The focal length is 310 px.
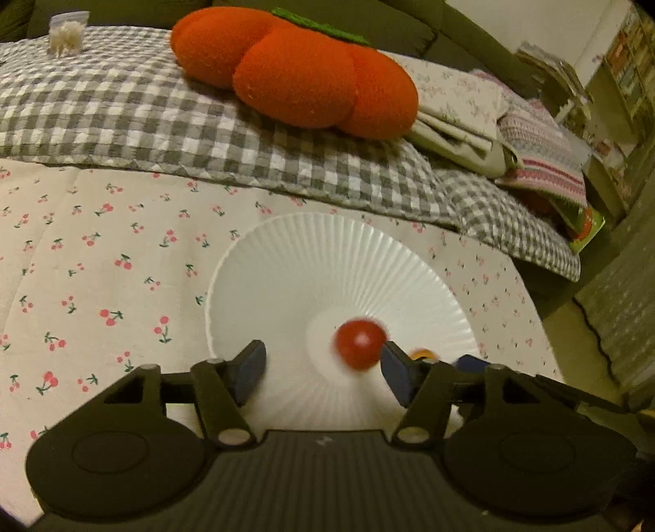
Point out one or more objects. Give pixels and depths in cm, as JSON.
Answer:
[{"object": "orange pumpkin cushion", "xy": [295, 70], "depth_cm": 24.5}, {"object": "red tomato", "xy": [360, 344], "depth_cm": 19.7}, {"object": "checked blanket", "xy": [123, 115], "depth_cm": 22.6}, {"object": "white ribbed plate", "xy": [328, 254], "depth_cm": 25.3}]

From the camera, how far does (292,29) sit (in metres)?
0.259

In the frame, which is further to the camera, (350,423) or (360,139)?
(360,139)

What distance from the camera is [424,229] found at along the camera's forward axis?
36.3 centimetres

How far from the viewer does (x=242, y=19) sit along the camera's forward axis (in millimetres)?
236

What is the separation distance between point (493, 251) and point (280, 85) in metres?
0.378

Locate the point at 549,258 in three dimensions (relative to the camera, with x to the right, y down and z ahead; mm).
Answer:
(514, -39, 552)

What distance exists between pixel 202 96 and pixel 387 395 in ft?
1.128

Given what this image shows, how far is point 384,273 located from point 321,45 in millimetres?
254

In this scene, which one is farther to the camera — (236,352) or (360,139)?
(360,139)

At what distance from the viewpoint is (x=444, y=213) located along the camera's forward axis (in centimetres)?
38.3

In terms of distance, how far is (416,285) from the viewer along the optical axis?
26.7 centimetres

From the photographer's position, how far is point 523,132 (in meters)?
0.515

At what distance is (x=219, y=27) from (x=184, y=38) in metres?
0.044

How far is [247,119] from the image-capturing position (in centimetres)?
29.3

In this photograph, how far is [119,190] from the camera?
230mm

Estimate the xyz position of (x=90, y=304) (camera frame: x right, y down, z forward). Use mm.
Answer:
(-161, 20, 164)

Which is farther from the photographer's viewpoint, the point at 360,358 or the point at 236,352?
the point at 360,358
